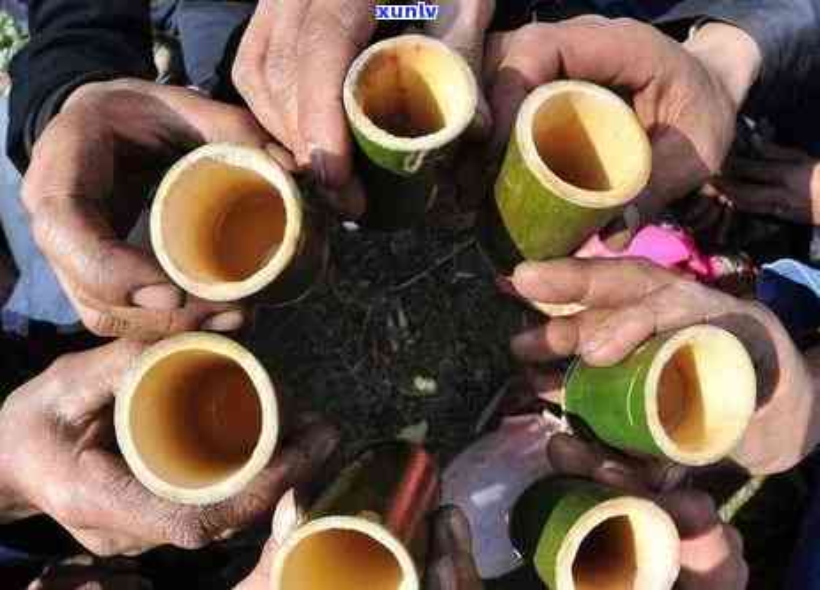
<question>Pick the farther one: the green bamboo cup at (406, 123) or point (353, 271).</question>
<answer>point (353, 271)</answer>
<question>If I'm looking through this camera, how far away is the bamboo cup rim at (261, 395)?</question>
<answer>approx. 0.586 m</answer>
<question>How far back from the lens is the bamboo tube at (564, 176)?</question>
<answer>approx. 0.647 m</answer>
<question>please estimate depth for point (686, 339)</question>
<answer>approx. 0.599 m</answer>
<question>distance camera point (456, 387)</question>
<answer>approx. 0.751 m</answer>
